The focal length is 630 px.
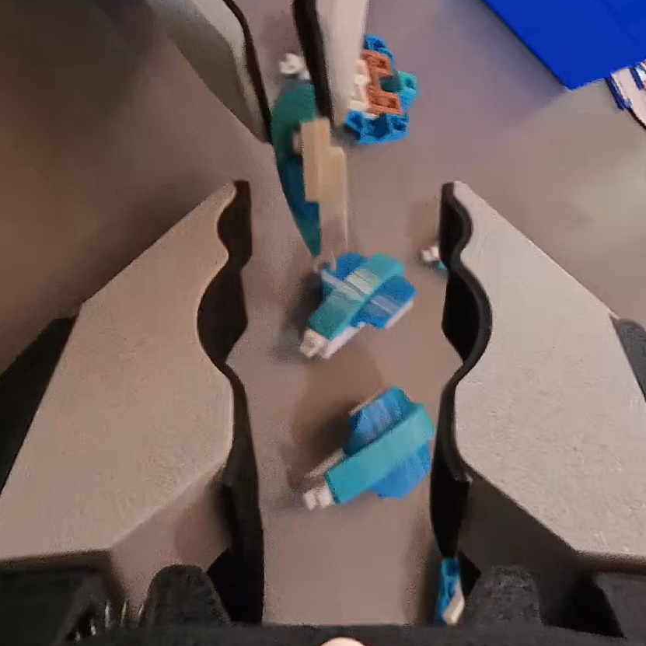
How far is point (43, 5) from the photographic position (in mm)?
141

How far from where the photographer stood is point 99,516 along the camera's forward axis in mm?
71

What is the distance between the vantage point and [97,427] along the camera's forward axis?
0.263ft

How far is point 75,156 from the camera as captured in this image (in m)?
0.138

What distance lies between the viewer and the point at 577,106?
15.65 inches

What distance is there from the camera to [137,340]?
92mm

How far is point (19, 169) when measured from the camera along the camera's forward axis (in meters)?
0.129

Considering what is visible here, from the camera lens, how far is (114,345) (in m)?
0.092

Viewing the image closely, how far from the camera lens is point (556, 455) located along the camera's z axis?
0.075 meters
